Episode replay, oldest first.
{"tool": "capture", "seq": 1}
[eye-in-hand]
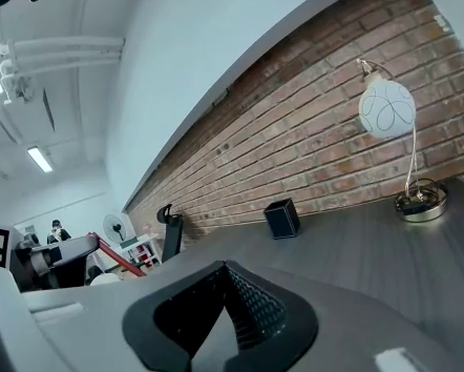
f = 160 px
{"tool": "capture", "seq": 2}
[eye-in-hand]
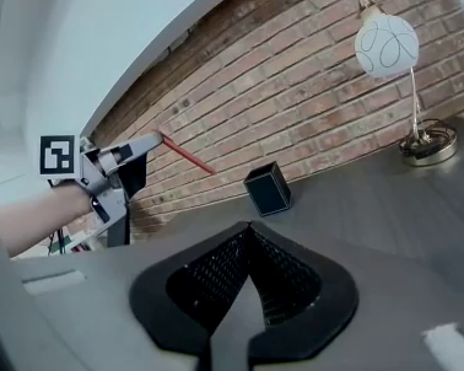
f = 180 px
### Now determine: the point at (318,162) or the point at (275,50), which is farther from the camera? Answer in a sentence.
Between the point at (318,162) and the point at (275,50), the more distant from the lens is the point at (318,162).

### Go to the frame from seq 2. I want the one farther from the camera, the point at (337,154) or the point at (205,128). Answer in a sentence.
Between the point at (337,154) and the point at (205,128), the object deeper in the scene is the point at (205,128).

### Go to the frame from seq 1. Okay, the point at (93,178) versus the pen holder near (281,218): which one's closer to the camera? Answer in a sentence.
Out of the point at (93,178) and the pen holder near (281,218), closest to the camera is the pen holder near (281,218).

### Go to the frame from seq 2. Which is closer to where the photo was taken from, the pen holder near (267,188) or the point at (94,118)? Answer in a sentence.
Measured from the camera, the closer of the pen holder near (267,188) and the point at (94,118) is the pen holder near (267,188).

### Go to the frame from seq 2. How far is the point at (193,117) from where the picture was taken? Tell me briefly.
The depth at the point at (193,117) is 28.0in.

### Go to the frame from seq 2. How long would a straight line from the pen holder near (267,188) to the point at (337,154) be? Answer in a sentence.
The 3D distance between the pen holder near (267,188) and the point at (337,154) comes to 10.4in.

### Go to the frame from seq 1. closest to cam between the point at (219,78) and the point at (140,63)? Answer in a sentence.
Between the point at (219,78) and the point at (140,63), the one more in the foreground is the point at (219,78).

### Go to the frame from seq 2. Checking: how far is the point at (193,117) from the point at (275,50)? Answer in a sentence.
A string stretched from the point at (193,117) to the point at (275,50) would measure 16.1in.

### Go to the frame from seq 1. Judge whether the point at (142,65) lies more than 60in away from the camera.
No

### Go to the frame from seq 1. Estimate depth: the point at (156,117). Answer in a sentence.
The range from the camera to the point at (156,117) is 39.4in.

